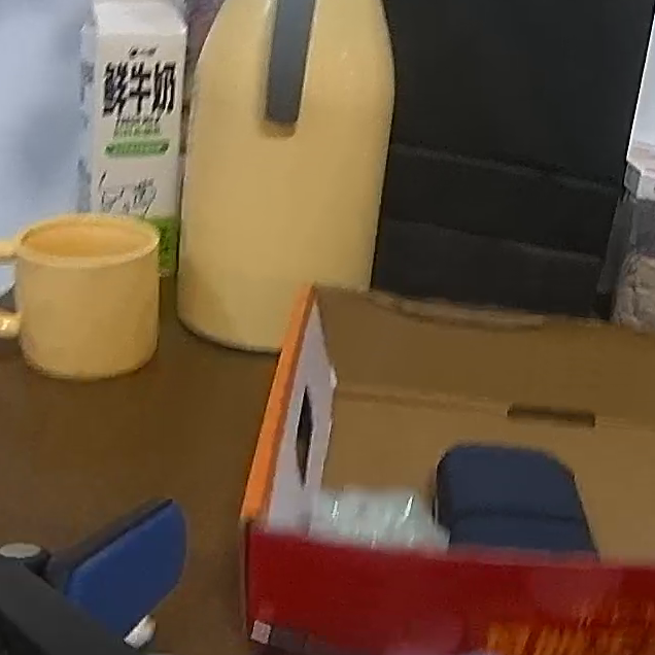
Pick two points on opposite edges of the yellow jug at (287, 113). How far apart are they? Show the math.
Physical size ≈ 13.1 cm
Endpoints: (192, 101), (390, 127)
Size in the image = sqrt((390 - 192)^2 + (127 - 101)^2) = 200 px
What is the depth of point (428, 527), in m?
0.28
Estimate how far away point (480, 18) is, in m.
0.57
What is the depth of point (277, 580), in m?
0.25
